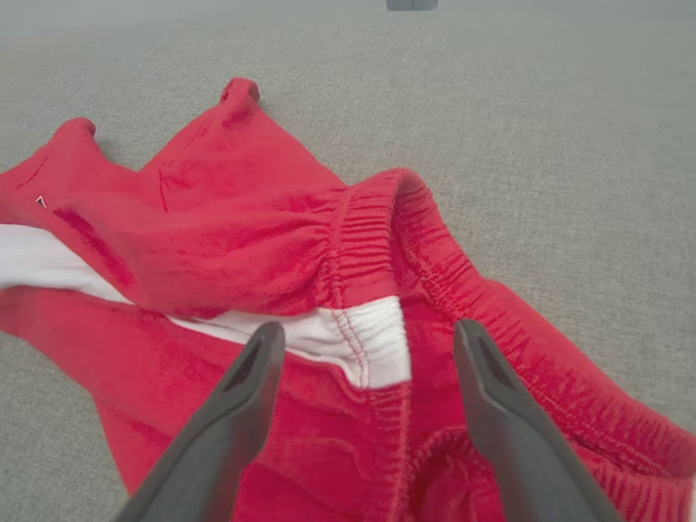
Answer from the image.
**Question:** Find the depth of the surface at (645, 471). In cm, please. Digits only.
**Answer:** 10.3

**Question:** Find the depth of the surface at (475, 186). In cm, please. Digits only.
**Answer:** 20.3

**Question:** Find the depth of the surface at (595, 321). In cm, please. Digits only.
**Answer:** 15.1

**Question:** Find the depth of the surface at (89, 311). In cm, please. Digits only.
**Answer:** 16.7

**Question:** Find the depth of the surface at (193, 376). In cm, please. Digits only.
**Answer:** 14.4

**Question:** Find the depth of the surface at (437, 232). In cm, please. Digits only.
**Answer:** 14.9

